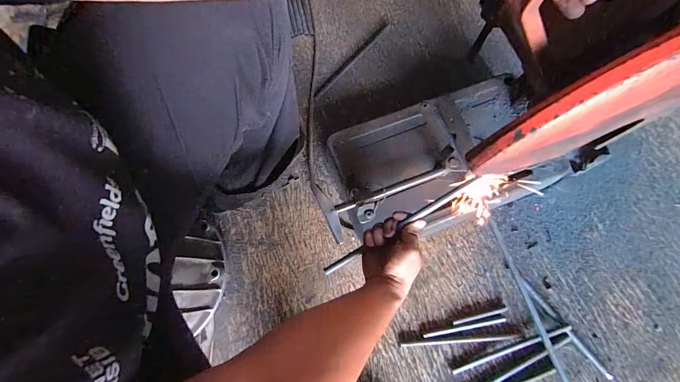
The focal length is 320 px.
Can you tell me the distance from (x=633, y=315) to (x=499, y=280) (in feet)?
0.860

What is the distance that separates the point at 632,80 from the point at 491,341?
53.6 centimetres

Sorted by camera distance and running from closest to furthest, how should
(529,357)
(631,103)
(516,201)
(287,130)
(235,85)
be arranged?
(631,103) → (235,85) → (287,130) → (529,357) → (516,201)

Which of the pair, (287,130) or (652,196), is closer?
(287,130)

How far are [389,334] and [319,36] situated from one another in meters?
0.704

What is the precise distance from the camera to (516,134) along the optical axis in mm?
287

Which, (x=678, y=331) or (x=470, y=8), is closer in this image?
(x=678, y=331)

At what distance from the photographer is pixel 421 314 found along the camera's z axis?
635mm

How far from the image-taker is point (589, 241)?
26.64 inches

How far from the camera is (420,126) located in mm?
666

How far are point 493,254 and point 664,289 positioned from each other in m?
0.347

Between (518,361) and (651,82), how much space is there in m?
0.551

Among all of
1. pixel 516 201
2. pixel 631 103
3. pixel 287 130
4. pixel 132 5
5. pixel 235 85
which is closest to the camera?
pixel 132 5

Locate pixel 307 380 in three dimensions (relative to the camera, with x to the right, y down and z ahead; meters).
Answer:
(-0.028, 0.164, 0.278)

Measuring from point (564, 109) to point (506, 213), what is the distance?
0.478m

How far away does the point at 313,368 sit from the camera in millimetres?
288

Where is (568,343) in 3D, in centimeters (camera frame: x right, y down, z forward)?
(44.2, 29.5, 61.9)

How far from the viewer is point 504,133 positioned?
0.976 ft

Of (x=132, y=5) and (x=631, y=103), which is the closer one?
(x=132, y=5)

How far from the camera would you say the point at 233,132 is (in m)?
0.374

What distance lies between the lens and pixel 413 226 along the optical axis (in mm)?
468

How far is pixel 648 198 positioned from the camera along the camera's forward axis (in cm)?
70.3

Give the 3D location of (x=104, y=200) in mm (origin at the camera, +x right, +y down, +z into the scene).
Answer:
(-153, 6, 208)
